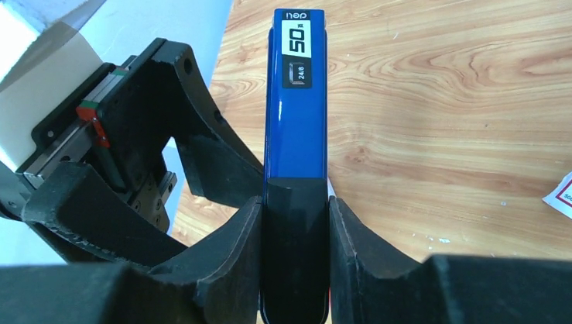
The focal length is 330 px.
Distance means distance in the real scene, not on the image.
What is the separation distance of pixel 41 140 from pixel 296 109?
0.096 m

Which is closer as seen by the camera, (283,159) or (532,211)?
(283,159)

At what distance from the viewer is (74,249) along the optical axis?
0.114m

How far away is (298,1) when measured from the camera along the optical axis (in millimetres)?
513

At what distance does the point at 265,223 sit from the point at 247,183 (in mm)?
66

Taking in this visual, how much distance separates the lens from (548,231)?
220 millimetres

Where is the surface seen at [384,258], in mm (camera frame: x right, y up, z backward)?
(24, -24, -80)

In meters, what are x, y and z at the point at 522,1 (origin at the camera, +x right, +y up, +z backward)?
(0.194, 0.132, -0.269)

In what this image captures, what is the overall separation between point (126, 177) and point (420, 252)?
0.240 m

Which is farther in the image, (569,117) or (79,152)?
(569,117)

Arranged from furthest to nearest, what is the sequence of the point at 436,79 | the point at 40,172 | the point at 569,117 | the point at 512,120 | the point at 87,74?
the point at 436,79 > the point at 512,120 > the point at 569,117 > the point at 87,74 > the point at 40,172

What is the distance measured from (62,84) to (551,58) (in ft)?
1.020

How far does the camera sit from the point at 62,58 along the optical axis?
0.129 meters

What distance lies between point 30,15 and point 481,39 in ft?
1.040

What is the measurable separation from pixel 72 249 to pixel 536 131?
0.959ft

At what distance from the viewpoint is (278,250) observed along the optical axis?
0.130 m

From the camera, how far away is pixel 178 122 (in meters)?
0.175

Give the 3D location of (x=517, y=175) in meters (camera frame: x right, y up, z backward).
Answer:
(0.173, -0.010, -0.242)

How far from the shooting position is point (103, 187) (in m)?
0.114

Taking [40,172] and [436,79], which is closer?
[40,172]

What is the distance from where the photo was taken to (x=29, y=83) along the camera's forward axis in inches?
4.71

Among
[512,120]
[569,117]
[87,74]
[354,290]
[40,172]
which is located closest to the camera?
[354,290]

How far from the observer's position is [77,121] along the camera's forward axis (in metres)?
0.132
